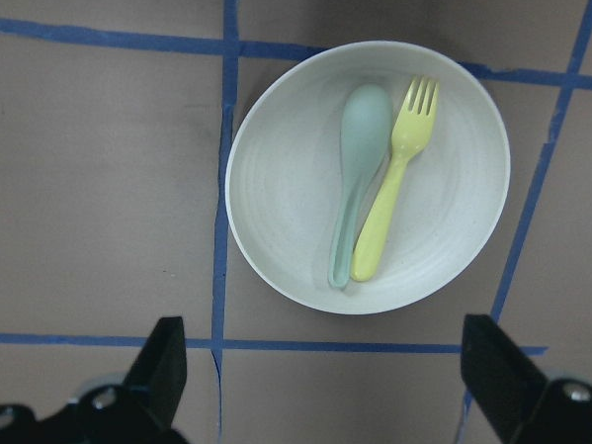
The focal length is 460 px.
Which way is the yellow fork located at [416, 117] from the fingertips, left or right, and how far?
a: right by 70 mm
b: left by 70 mm
a: right by 70 mm
How far left/right must the TCP travel to sit in line with the grey-green spoon?
a: right by 37 mm
b: left by 37 mm
a: right by 37 mm
How far should I advance the hand so its fingertips are level with the yellow fork?
a: 171 mm
b: 364 mm
c: 1635 mm
d: 771 mm
a: 171 mm
What's the approach-axis offset to the grey-green spoon from the fingertips?
a: 97 mm
b: 174 mm
b: 174 mm
Given the wrist camera frame, should the end effector be moved up or down to point directly at the grey-green spoon?
a: down
b: up
b: up
